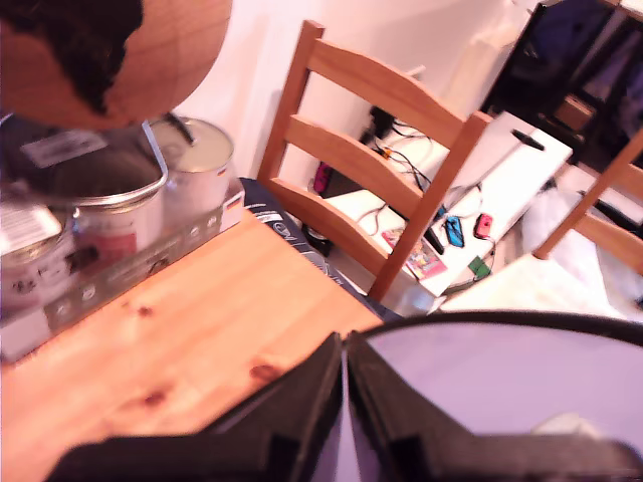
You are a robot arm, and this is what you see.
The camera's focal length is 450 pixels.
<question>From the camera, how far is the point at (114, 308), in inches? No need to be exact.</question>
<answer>20 inches.</answer>
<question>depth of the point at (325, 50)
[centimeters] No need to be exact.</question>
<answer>77 centimeters.</answer>
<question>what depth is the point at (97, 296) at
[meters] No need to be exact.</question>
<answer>0.48 meters.</answer>
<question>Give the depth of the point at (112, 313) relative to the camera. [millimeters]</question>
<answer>493 millimeters.</answer>
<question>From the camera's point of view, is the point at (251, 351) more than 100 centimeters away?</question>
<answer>No.</answer>
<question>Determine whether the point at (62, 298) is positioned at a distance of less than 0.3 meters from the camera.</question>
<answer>No.</answer>
